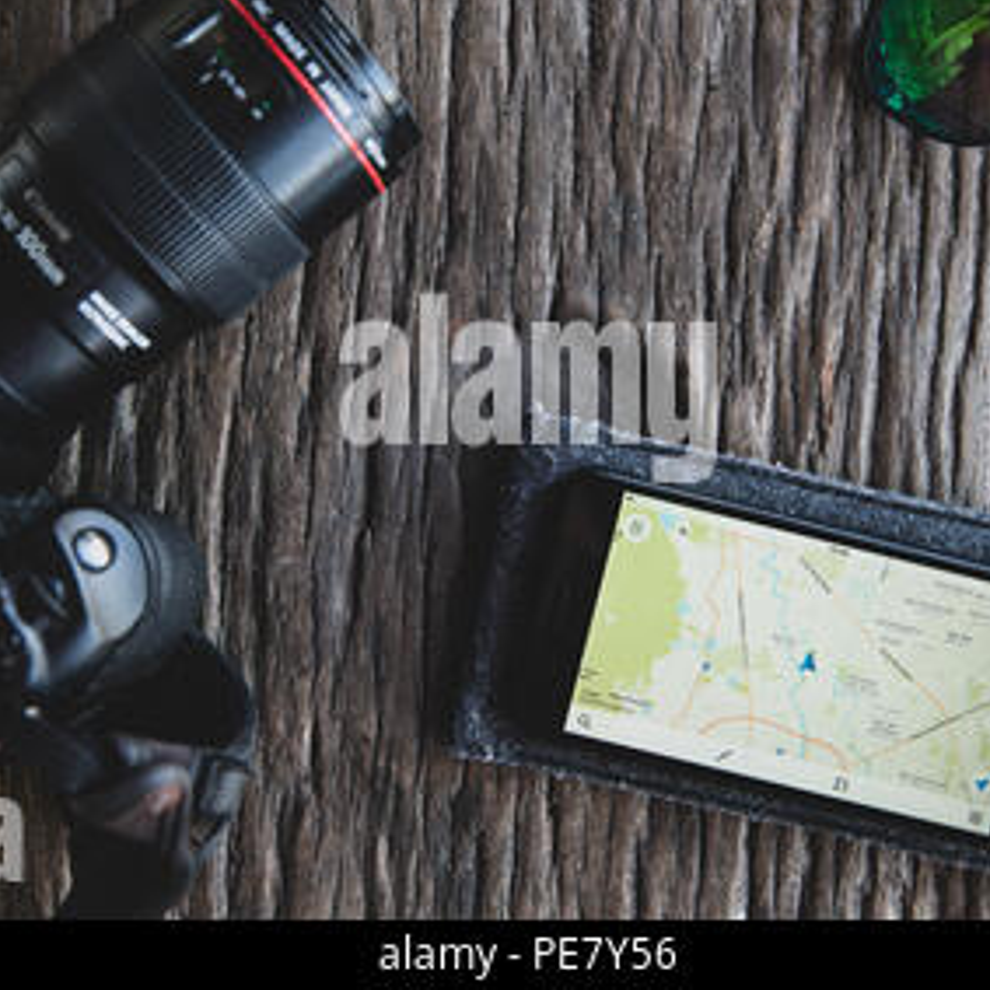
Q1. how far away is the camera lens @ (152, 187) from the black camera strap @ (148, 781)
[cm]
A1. Looks like 13.2 centimetres.

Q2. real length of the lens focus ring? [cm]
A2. 6.6 centimetres end to end.

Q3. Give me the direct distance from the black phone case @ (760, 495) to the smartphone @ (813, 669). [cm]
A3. Somewhere around 4.7 centimetres.

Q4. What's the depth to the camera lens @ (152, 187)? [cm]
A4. Its depth is about 41.7 centimetres.

